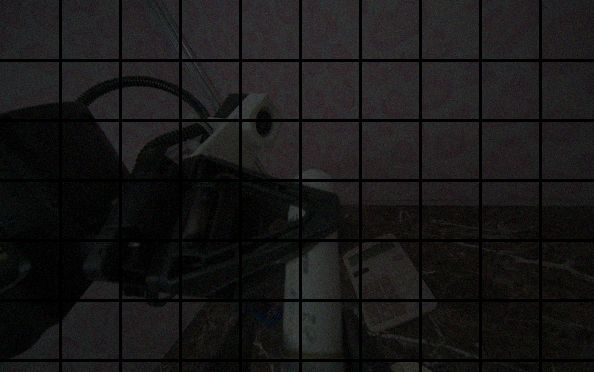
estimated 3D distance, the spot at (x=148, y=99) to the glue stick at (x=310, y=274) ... 770 mm
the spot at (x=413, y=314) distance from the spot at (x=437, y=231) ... 183 mm
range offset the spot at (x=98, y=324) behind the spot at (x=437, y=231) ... 96 mm
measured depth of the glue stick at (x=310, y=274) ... 88 mm
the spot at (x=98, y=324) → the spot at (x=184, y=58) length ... 768 mm
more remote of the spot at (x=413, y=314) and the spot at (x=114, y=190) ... The spot at (x=413, y=314)
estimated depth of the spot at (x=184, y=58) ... 700 mm
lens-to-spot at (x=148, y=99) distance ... 638 mm
